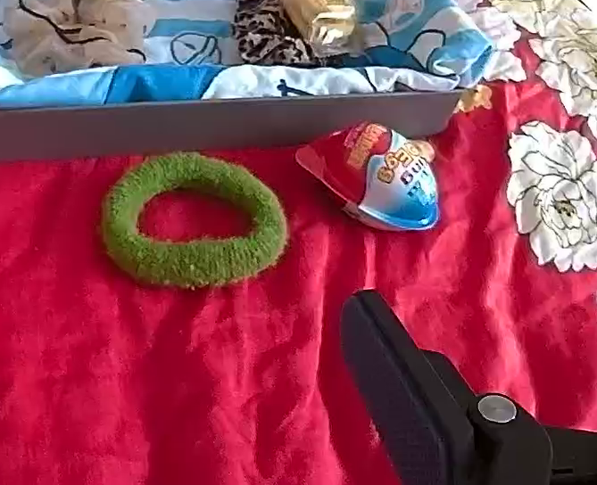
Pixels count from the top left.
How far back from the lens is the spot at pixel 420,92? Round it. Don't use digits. thirty centimetres
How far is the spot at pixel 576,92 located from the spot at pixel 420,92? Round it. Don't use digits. nineteen centimetres
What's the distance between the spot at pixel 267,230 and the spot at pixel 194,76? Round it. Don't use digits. eight centimetres
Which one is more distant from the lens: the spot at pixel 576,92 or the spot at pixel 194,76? the spot at pixel 576,92
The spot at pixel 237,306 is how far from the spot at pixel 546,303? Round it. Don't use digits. seventeen centimetres
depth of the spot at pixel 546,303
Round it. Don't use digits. twenty-eight centimetres
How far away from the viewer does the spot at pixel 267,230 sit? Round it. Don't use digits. twenty-five centimetres
